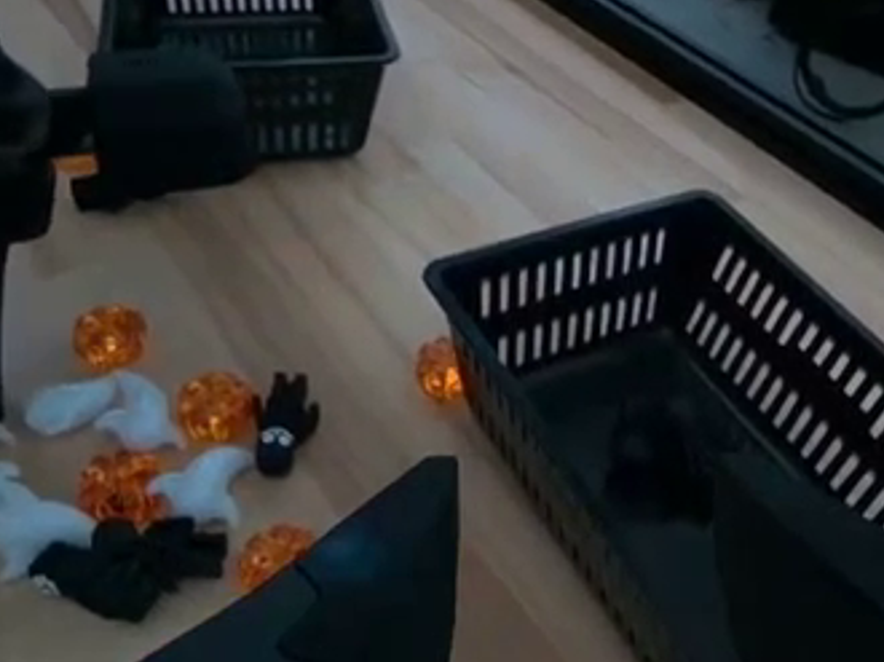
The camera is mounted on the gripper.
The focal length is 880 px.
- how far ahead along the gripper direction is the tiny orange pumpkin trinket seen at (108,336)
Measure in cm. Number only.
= 17.7
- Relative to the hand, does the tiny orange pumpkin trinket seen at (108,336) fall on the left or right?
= left
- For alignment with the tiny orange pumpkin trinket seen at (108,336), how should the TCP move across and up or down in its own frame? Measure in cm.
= 14.6 to the left, 4.7 down
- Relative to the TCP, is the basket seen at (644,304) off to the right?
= yep
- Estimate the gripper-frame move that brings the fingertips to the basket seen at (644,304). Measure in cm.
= 3.8 to the right, 4.4 down, 20.4 forward
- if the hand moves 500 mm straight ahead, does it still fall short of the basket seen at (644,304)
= nope
